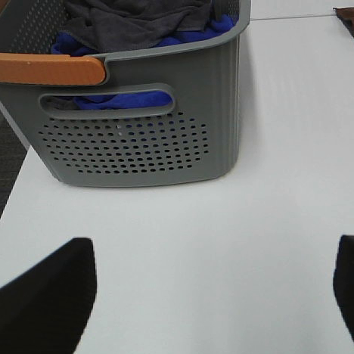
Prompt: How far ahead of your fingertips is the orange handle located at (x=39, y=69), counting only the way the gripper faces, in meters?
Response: 0.211 meters

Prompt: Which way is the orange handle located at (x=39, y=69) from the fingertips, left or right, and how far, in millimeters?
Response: 139 millimeters left

